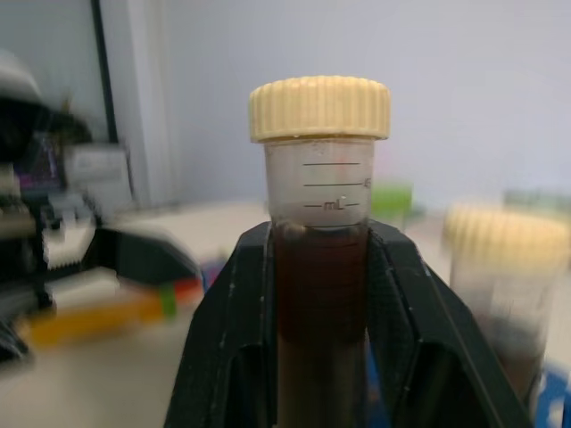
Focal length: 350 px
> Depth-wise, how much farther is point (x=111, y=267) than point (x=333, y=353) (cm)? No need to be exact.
~9 centimeters.
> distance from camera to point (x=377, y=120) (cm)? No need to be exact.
~7 centimeters.
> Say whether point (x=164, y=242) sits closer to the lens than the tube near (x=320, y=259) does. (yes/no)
No.
